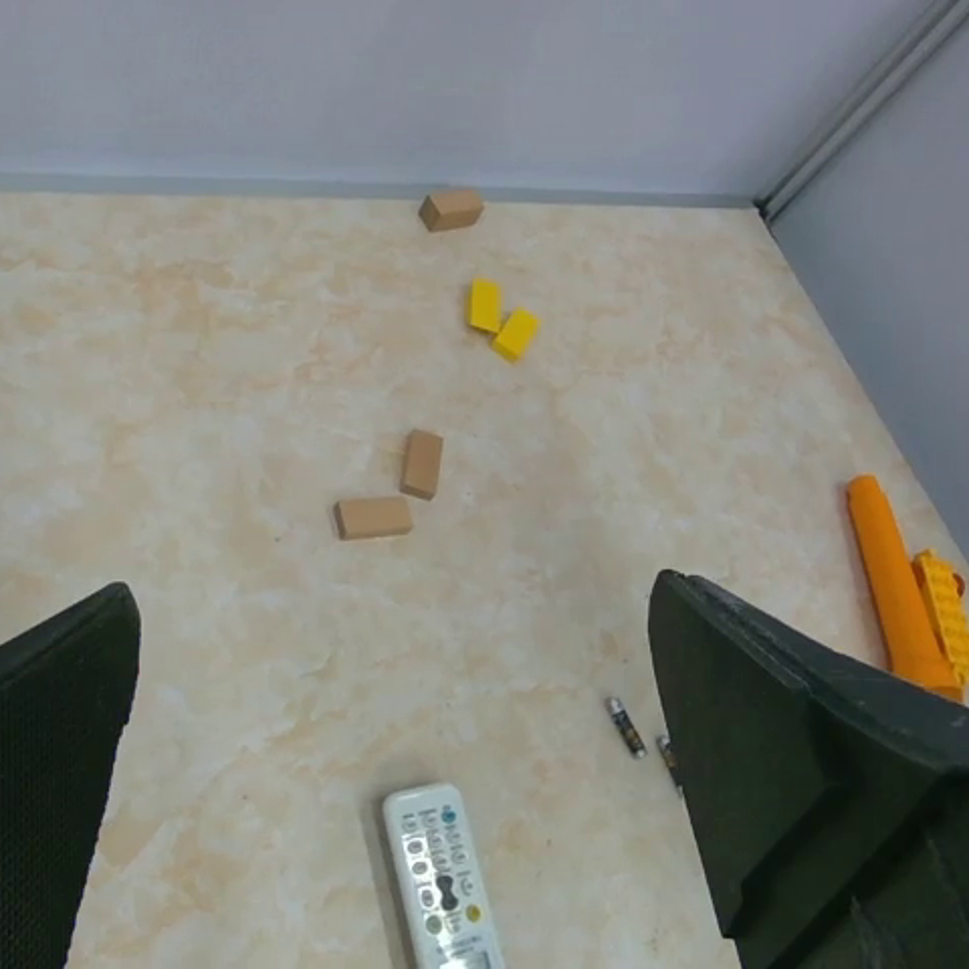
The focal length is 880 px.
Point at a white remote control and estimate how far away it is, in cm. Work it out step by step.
Position in the image: (447, 913)
Opposite edges: (403, 890), (481, 872)
Span in pixels = √((481 - 403)² + (890 - 872)²) = 80 px
Physical span ≈ 4.7 cm
Distance = focal length × physical span / span in pixels = 880 × 4.7 / 80 = 51.7 cm
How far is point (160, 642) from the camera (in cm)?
52.0
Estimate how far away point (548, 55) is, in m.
0.724
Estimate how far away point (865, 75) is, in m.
0.879
